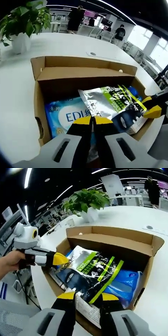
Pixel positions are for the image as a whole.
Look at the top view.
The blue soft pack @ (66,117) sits 13.9 centimetres from the camera.
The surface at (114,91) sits 17.3 centimetres from the camera.
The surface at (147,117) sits 10.4 centimetres from the camera.
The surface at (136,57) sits 378.6 centimetres from the camera.
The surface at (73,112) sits 14.8 centimetres from the camera.
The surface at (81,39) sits 66.0 centimetres from the camera.
